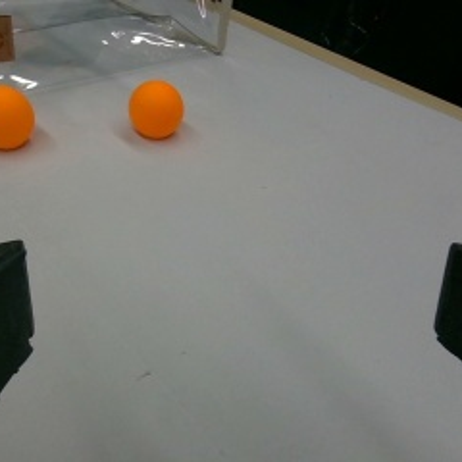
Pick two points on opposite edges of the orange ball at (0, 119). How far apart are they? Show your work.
Physical span ≈ 3.9 cm
Edge pixels: (0, 85), (0, 149)
Span in the image = 149 − 85 = 64 px
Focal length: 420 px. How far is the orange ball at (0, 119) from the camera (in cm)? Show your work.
Depth = focal length × physical span ÷ span in the image = 420 × 3.9 ÷ 64 = 25.6 cm
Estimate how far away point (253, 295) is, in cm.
21.4
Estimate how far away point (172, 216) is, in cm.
25.0
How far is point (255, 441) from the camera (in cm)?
16.2
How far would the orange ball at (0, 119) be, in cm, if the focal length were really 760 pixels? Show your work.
Depth = focal length × physical span ÷ span in the image = 760 × 3.9 ÷ 64 = 46.3 cm
